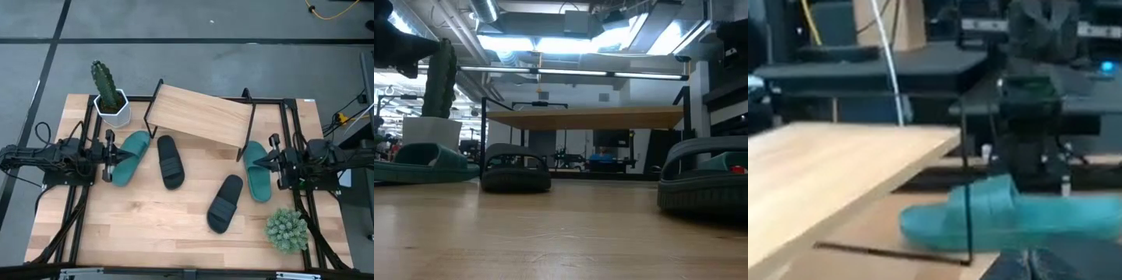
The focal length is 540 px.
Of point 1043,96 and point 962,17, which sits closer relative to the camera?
point 962,17

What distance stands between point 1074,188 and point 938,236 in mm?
257

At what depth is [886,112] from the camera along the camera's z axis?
112.0 centimetres

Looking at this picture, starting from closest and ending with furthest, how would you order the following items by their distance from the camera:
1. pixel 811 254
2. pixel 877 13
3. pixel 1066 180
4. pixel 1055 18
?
pixel 1055 18 → pixel 811 254 → pixel 1066 180 → pixel 877 13

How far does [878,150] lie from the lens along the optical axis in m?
0.468

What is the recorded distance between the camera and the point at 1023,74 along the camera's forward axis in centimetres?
73.2

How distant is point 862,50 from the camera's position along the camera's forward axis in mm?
1241

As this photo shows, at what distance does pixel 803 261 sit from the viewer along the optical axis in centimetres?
59.7

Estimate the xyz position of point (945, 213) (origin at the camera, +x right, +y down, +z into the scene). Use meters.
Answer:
(0.012, 0.084, 0.609)

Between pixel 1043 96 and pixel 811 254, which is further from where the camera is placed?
pixel 1043 96

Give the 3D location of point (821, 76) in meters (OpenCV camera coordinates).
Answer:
(-0.231, -0.128, 1.132)

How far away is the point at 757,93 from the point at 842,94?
1120 mm

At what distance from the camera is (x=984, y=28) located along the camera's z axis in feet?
1.882

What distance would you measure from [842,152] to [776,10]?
0.860m

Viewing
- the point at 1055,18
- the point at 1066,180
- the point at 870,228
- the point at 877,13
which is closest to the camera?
the point at 1055,18

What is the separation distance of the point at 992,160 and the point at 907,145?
0.339 metres

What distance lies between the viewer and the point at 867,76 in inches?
43.39

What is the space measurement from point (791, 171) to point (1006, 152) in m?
0.415

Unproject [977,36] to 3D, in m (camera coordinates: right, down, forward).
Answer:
(0.047, -0.109, 0.578)

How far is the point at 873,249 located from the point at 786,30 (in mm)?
773

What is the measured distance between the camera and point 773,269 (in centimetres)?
28.3

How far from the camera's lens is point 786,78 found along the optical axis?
116.2cm

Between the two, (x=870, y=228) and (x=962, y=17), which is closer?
(x=962, y=17)
